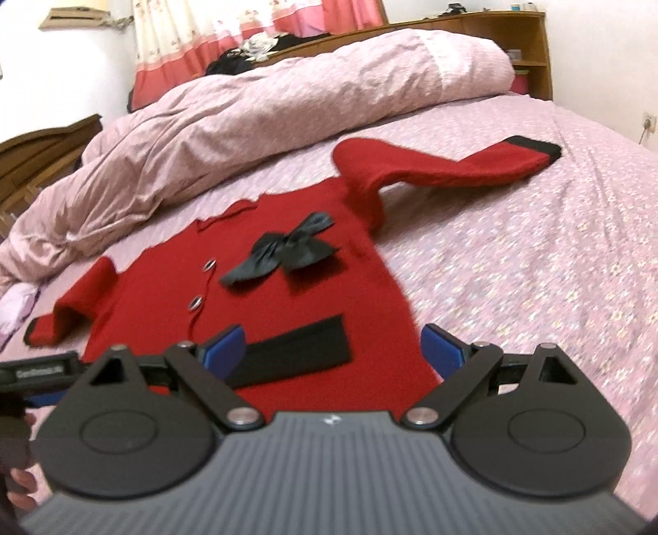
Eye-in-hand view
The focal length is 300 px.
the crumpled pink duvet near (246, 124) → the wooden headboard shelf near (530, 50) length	204.8 centimetres
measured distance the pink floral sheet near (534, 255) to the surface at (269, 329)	25.5 centimetres
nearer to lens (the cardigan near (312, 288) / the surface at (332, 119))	the cardigan near (312, 288)
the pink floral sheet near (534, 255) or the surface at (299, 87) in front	the pink floral sheet near (534, 255)
